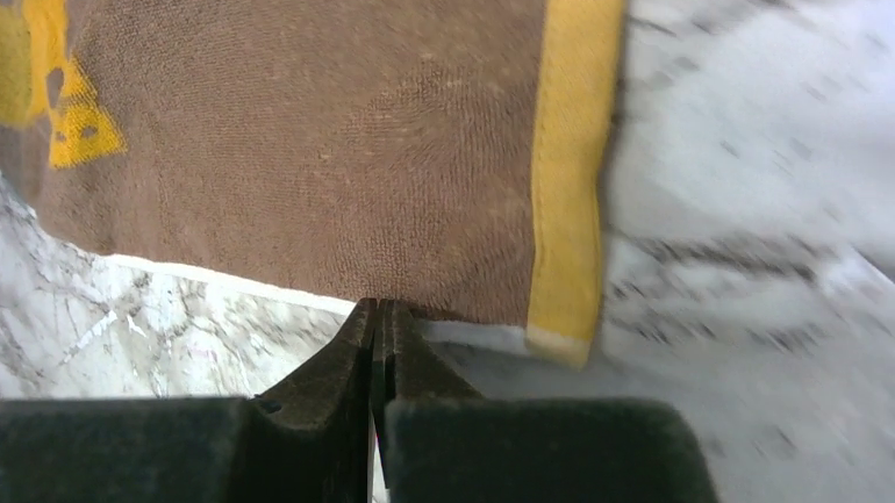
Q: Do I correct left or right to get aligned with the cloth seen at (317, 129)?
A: left
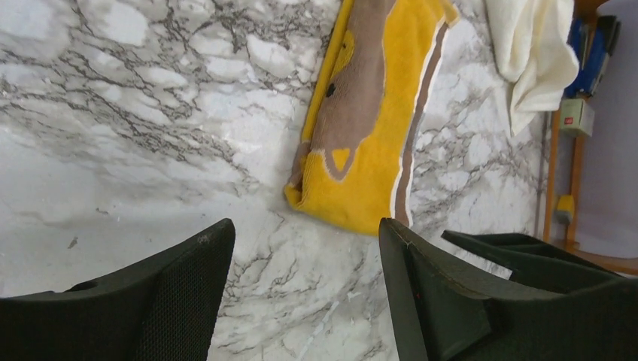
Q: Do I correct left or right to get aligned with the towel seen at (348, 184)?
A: right
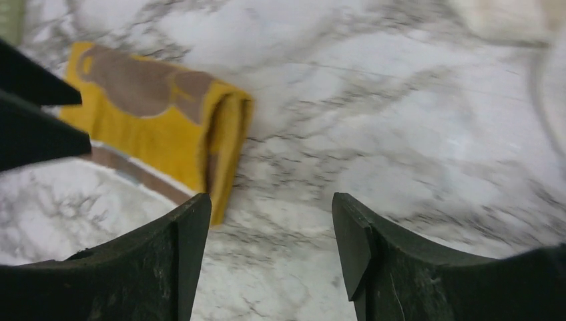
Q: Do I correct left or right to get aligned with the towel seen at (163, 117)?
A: left
